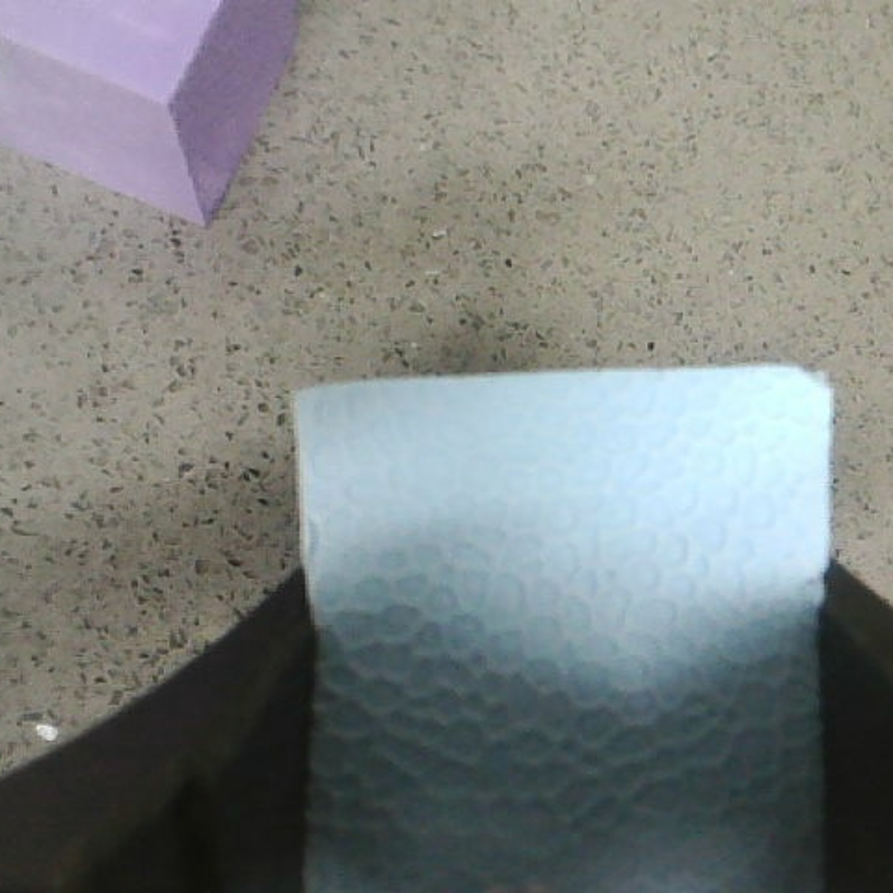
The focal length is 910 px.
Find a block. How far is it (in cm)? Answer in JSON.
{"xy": [564, 566], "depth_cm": 9.8}
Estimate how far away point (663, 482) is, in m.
0.100
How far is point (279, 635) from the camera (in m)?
0.094
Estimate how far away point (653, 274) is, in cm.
26.0
